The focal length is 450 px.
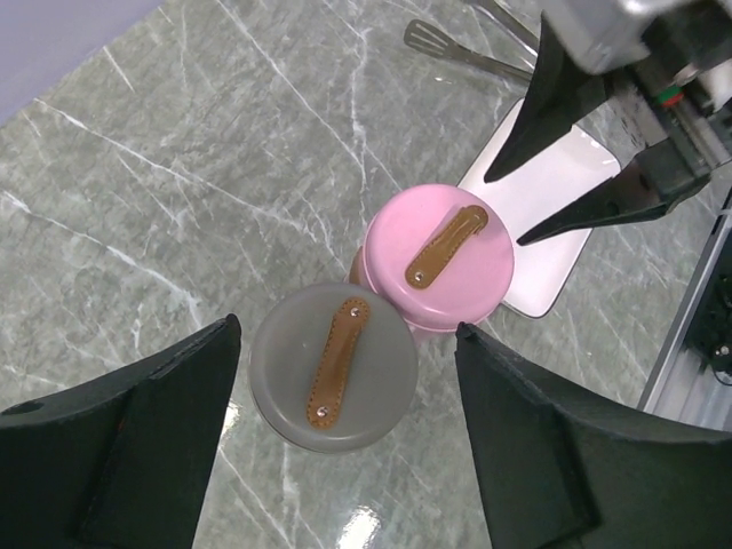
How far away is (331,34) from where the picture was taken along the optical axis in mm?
547

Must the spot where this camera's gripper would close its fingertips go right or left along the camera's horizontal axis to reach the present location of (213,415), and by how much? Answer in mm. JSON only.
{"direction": "left", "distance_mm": 37}

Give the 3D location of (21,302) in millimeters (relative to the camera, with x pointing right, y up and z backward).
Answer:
(-309, -23, -398)

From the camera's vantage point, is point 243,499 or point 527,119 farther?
point 243,499

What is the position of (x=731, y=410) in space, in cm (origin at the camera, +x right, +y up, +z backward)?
(41.5, -15.0, -50.1)

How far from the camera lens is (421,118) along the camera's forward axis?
537 millimetres

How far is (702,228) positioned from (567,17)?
583mm

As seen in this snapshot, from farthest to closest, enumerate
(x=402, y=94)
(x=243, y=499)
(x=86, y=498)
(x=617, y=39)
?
(x=402, y=94) > (x=243, y=499) > (x=617, y=39) > (x=86, y=498)

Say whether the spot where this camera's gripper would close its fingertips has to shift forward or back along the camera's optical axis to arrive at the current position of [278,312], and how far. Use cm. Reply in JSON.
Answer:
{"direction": "forward", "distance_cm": 13.0}

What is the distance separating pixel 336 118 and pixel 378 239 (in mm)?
263

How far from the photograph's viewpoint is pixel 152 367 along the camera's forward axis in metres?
0.100

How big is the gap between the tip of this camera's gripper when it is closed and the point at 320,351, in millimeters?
127

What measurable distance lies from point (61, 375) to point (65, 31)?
0.353 meters

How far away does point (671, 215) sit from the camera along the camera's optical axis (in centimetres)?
56.9

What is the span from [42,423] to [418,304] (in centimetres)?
24.8

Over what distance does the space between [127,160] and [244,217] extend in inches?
5.20

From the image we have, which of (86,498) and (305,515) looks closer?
(86,498)

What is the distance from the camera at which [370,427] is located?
0.267 metres

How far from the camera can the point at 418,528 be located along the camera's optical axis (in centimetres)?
40.8

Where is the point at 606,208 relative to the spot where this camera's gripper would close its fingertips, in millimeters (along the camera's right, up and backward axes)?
(121, 50, -61)

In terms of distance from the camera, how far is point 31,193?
0.427 m

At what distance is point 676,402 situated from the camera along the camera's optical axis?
0.493 meters

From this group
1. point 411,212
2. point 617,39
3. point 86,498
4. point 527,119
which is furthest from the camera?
point 411,212

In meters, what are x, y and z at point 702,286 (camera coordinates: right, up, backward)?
(0.415, -0.011, -0.543)

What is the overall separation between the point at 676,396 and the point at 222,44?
65.3 cm

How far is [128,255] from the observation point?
0.428 metres

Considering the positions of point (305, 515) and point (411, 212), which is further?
point (305, 515)
